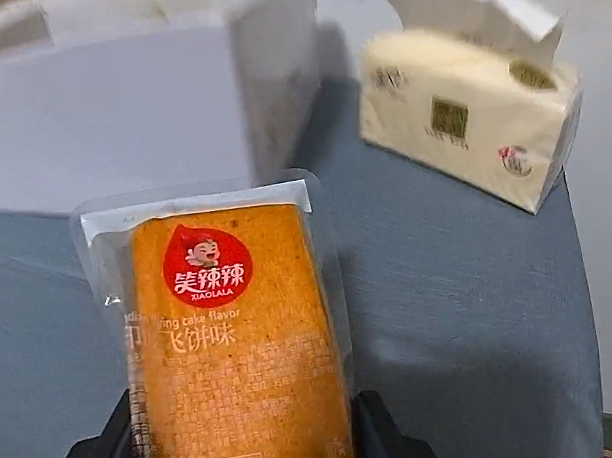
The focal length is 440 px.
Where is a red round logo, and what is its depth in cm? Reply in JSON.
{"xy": [205, 261], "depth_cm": 11.1}
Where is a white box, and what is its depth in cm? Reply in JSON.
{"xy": [132, 79], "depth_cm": 19.4}
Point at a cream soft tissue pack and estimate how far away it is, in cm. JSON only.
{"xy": [465, 93], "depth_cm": 21.5}
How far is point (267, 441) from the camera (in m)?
0.09
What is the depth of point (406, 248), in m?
0.22
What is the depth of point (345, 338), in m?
0.19
